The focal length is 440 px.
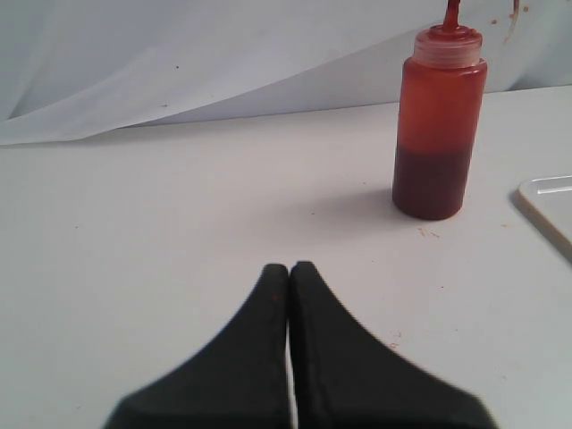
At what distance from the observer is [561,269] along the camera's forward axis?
384mm

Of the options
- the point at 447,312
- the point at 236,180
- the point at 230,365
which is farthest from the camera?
the point at 236,180

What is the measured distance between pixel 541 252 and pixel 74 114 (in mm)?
622

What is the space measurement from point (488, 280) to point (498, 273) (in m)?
0.01

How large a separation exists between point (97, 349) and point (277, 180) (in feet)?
0.90

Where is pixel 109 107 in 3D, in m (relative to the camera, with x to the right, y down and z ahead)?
(-0.257, -0.128, 0.651)

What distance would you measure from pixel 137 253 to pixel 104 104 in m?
0.30

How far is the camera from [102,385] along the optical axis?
31.8cm

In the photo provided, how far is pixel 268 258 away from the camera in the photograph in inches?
16.49

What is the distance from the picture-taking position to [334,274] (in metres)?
0.39

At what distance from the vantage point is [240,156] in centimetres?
59.8

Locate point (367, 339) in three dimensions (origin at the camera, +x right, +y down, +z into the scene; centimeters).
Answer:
(1.5, 2.6, 8.0)

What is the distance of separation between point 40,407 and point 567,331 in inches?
15.08

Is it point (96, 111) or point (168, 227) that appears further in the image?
point (96, 111)

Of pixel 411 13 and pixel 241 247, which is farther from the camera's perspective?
pixel 411 13

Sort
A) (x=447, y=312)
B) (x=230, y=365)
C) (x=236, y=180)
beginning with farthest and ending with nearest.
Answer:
(x=236, y=180) > (x=447, y=312) > (x=230, y=365)

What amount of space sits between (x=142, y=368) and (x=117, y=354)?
0.090 ft

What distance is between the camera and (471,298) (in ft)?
1.19

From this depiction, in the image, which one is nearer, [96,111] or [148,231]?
[148,231]

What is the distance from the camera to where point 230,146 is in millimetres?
626

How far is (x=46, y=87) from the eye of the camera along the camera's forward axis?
0.63 metres

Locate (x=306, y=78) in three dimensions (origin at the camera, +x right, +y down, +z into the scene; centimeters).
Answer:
(3.3, -17.8, 67.4)

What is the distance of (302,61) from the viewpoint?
64.1 cm
